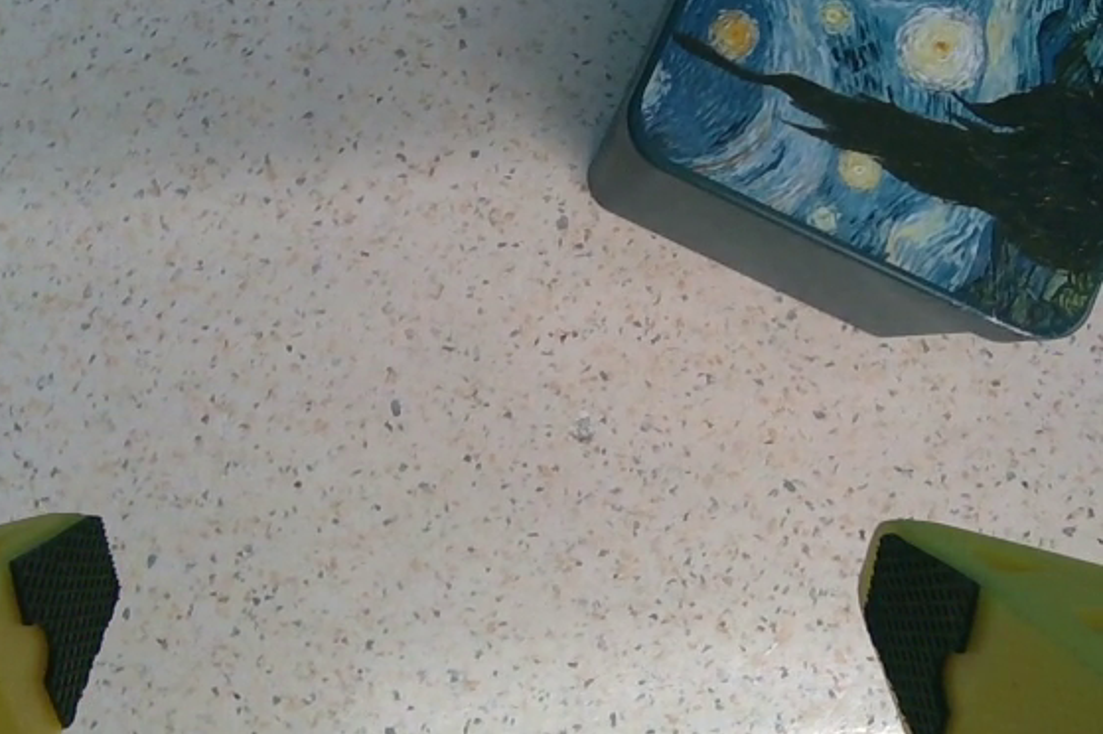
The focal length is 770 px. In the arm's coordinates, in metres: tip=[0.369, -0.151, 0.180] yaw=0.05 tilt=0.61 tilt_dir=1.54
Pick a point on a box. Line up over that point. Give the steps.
Box: pixel (886, 99)
Spot straight below the gripper: (458, 442)
Error right in the picture ≈ 0.109 m
Error up in the picture ≈ 0.094 m
Picture right, in the arm's axes = (cos(yaw), sin(yaw)) = (cos(0.05), sin(0.05)) = (0.999, 0.050)
Picture up, in the arm's axes = (-sin(yaw), cos(yaw)) = (-0.050, 0.999)
Move = error right × picture right + error up × picture up = 0.109 × (0.999, 0.050) + 0.094 × (-0.050, 0.999) = (0.104, 0.099) m
New position = tip + move = (0.369, -0.151) + (0.104, 0.099) = (0.473, -0.052) m
Distance to move = √(0.104² + 0.099²) = 0.144 m
Lined up already (within 0.02 m)? 0.144 ≥ 0.02, so no
